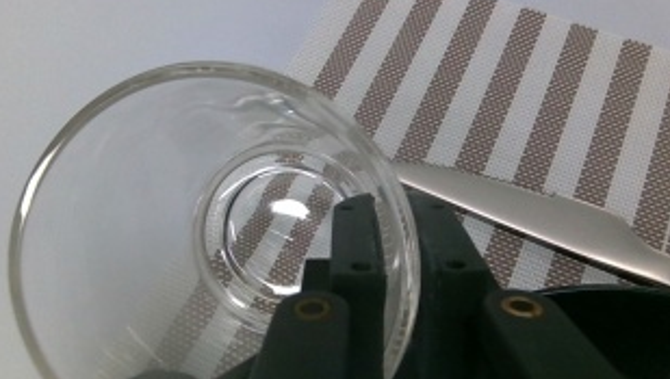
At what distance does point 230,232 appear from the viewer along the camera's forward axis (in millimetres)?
170

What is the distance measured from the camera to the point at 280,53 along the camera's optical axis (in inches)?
8.35

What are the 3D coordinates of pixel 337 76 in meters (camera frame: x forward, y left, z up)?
(0.205, -0.001, 0.048)

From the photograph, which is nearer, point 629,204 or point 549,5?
point 629,204

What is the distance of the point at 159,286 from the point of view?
17.1 cm

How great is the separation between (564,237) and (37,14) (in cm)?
25.6

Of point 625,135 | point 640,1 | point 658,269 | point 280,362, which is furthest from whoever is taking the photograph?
point 640,1

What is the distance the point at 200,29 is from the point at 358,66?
0.251ft

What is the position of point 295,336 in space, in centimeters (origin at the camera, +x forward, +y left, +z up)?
(6.5, 0.5, -2.0)

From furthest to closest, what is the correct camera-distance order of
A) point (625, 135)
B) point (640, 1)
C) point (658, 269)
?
point (640, 1) → point (625, 135) → point (658, 269)

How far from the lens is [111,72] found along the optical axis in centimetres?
21.5

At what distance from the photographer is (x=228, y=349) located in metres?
0.161

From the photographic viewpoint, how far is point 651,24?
0.204 metres

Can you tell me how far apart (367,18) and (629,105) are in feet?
0.384

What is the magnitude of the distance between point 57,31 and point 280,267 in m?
0.164

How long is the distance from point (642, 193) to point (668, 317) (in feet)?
0.229

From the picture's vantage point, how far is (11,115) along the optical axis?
0.210 meters

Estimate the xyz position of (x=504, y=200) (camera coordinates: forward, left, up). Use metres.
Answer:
(0.175, -0.063, -0.004)

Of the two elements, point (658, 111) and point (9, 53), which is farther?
point (9, 53)

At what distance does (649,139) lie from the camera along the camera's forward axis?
0.600ft

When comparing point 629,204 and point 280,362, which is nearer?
point 280,362

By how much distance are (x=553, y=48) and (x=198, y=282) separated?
17.5cm

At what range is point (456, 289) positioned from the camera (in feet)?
0.247
